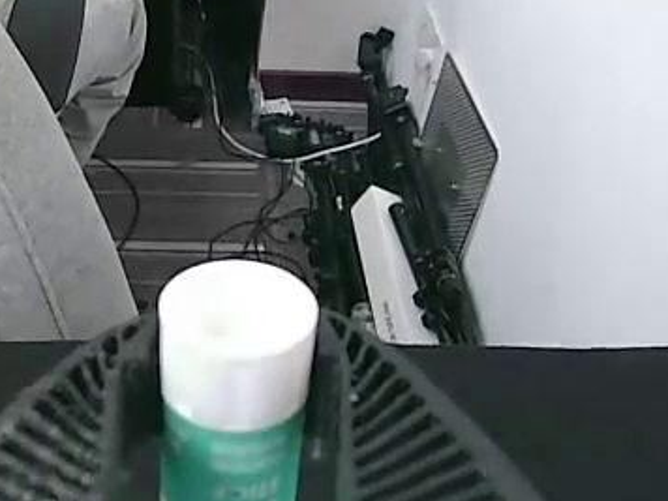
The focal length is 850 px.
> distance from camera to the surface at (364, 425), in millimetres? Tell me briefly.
In this image, the depth of the surface at (364, 425) is roughly 107 mm.
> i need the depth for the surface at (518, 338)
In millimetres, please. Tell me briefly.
The surface at (518, 338) is at a depth of 1132 mm.
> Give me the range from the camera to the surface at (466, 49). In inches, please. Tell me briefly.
From the lens, the surface at (466, 49) is about 50.3 in away.
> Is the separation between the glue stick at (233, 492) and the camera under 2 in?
no
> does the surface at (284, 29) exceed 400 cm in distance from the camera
no
